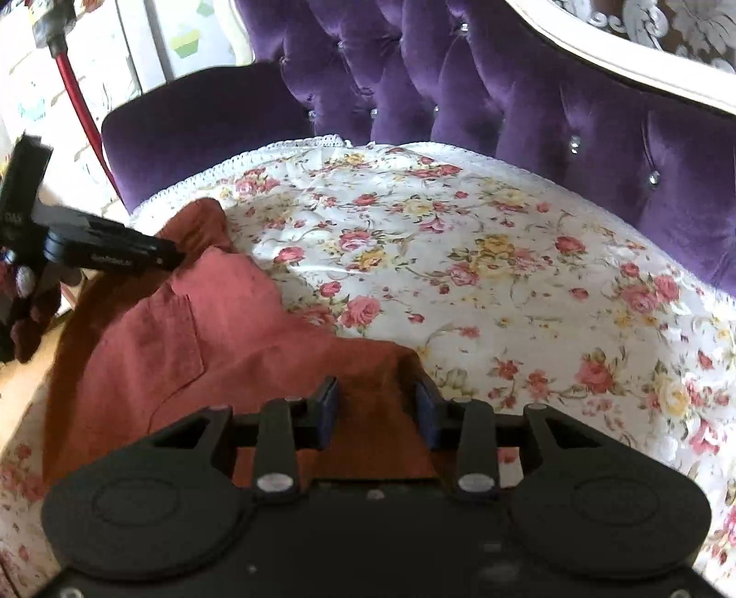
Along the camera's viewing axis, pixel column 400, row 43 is 0.356 metres out.
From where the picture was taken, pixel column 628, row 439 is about 0.122 metres away.
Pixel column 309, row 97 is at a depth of 0.462 metres.
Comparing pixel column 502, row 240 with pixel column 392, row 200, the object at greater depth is pixel column 392, row 200.
